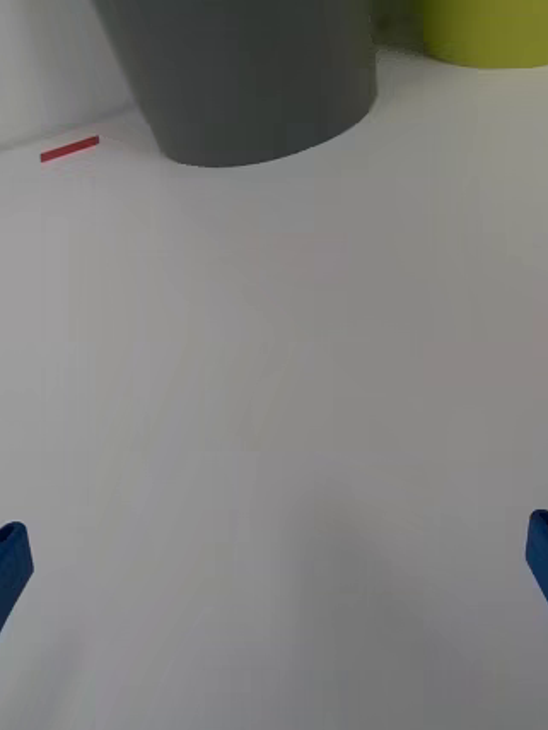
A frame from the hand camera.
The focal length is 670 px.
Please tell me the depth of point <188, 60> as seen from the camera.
About 36.6 cm

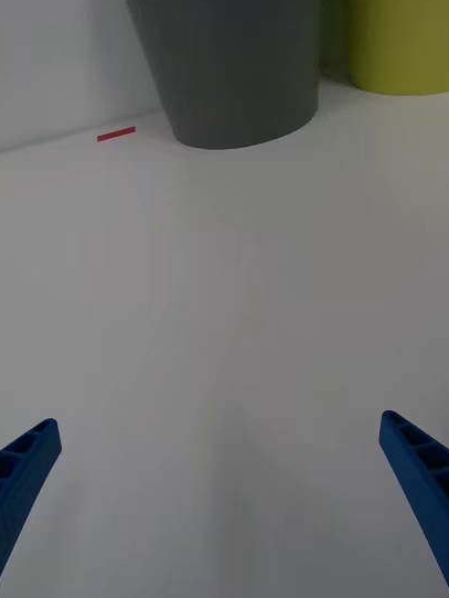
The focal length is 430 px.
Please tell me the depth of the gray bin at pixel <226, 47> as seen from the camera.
About 35.3 cm

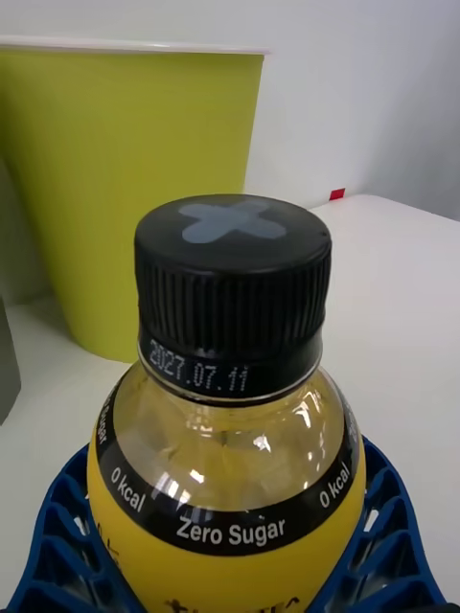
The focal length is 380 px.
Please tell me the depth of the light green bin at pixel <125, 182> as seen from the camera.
About 22.7 cm

